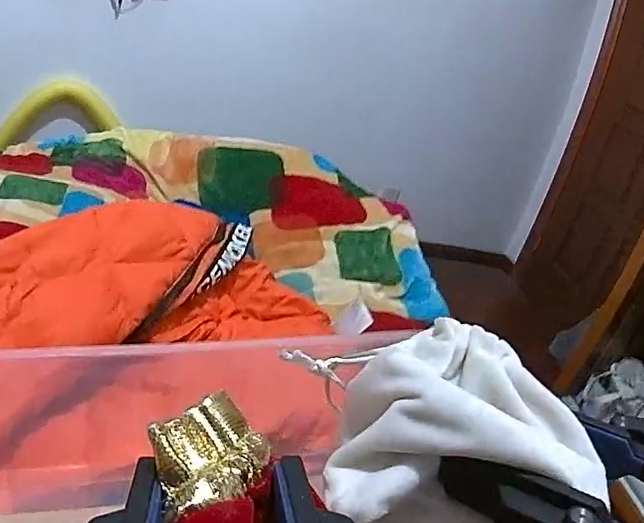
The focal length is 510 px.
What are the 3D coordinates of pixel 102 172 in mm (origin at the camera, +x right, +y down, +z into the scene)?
(-379, -167, 838)

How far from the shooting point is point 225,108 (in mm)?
1719

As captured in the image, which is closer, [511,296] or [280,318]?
[280,318]

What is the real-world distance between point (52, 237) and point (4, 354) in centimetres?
16.0

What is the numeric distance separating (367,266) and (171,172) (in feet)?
1.326

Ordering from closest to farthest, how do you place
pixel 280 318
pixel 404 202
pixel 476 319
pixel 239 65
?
pixel 280 318 < pixel 239 65 < pixel 476 319 < pixel 404 202

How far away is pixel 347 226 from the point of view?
820 mm

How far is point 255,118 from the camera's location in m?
1.783

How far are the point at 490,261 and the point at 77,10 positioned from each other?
87.01 inches

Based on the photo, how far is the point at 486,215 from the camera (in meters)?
2.488

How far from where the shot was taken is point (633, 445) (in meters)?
0.147

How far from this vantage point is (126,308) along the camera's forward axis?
0.971ft

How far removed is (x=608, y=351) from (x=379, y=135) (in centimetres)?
117.4

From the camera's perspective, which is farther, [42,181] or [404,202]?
[404,202]

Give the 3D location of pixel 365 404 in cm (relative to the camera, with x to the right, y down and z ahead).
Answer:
(1.4, 4.5, 15.8)

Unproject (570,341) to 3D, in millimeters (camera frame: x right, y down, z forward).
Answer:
(1019, 278, 1890)

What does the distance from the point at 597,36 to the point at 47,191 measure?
8.076ft

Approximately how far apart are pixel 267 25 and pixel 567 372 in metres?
1.495

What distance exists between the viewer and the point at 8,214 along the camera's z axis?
1.967ft

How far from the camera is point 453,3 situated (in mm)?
1809

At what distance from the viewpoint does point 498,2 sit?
6.124ft

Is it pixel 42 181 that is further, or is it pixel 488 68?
pixel 488 68

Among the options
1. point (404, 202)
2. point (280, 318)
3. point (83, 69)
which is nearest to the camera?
point (280, 318)
